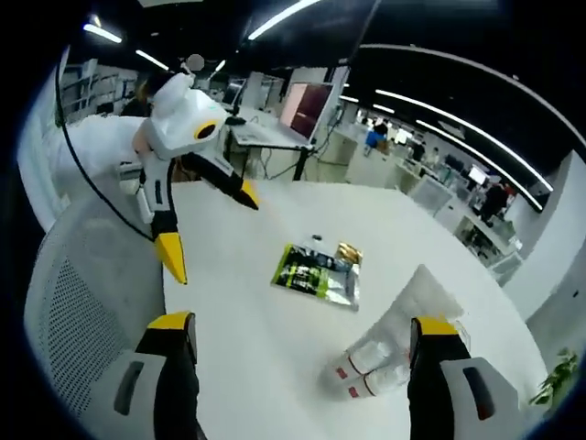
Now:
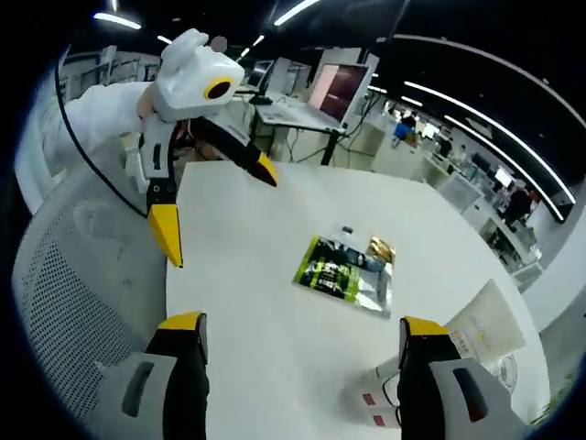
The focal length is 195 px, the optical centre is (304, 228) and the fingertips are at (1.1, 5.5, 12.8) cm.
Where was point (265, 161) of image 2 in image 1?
[246, 188]
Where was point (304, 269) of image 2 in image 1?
[280, 273]
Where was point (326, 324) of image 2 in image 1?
[302, 318]
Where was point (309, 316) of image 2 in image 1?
[286, 311]
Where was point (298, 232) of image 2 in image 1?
[274, 242]
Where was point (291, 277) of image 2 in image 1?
[269, 279]
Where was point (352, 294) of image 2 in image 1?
[322, 291]
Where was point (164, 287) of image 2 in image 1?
[162, 297]
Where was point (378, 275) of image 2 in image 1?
[346, 274]
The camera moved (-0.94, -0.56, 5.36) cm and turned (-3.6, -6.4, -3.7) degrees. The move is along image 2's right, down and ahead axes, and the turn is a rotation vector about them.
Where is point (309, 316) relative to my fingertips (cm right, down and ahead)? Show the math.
Match in image 1: (286, 311)
Lens distortion: small
Without the rotation = (286, 311) rotated by (3.6, 6.4, 3.7) degrees = (303, 296)
Shift in y = 296 - 316 = -20 px
Pixels from centre = 296 - 228 = 68 px
Depth = (focal length * move down - pixels from centre * move ahead) / shift = (195 * (-0.56) - 68 * 5.36) / (-20) = (-109.2 - 364.48) / (-20) = -473.68 / (-20) = 23.7 cm
Right of the camera ≈ 0.6 cm
Down from the camera ≈ 11.5 cm
From the fingertips = (right, down, depth) - fingertips = (0.6, 11.5, 23.7) - (1.1, 5.5, 12.8) = (-0.5, 6.0, 10.9) cm
If I closed now, would that point be between the fingertips? no
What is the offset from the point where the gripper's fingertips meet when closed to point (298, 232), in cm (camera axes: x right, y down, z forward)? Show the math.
Match in image 1: (274, 242)
Lens distortion: small
Without the rotation = (274, 242) rotated by (3.6, 6.4, 3.7) degrees = (296, 228)
Shift in y = 228 - 232 = -4 px, too small to triangulate
Depth ≈ 34.9 cm
Right of the camera = (x - centre x) * depth / focal length = (298 - 304) * 34.9 / 195 = -1.1 cm
Down from the camera = (y - centre y) * depth / focal length = (232 - 228) * 34.9 / 195 = 0.7 cm
From the fingertips = (right, down, depth) - fingertips = (-1.1, 0.7, 34.9) - (1.1, 5.5, 12.8) = (-2.2, -4.8, 22.1) cm
If I closed now, would that point be between the fingertips? no
